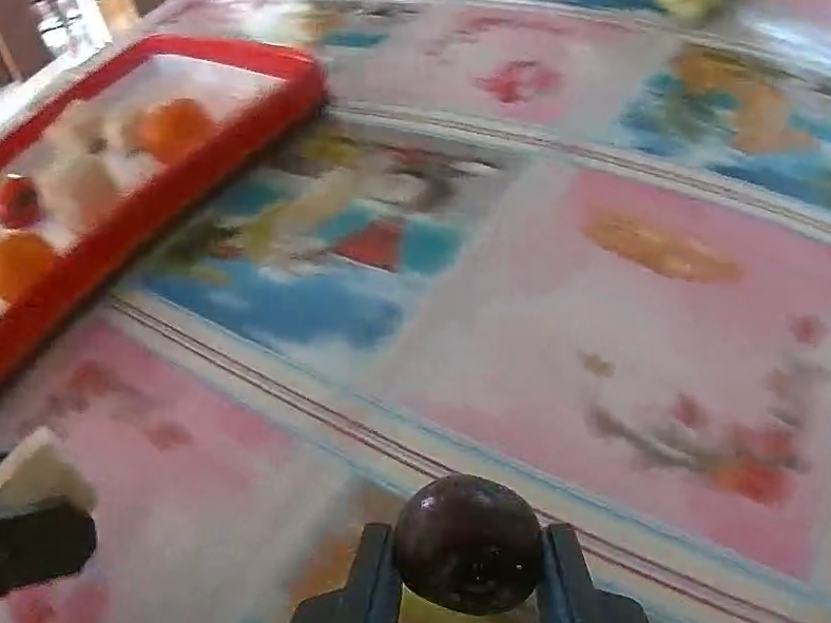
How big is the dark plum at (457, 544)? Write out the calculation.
Physical span ≈ 2.6 cm
Endpoints: (393, 544), (543, 544)
Span in the image = 543 - 393 = 150 px
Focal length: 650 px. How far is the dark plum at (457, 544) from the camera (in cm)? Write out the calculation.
Depth = focal length × physical span / span in the image = 650 × 2.6 / 150 = 11.3 cm
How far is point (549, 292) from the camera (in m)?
0.21
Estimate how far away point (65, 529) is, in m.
0.12
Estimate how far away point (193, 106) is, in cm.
27.6
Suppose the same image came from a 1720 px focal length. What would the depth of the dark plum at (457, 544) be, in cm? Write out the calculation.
Depth = focal length × physical span / span in the image = 1720 × 2.6 / 150 = 29.8 cm
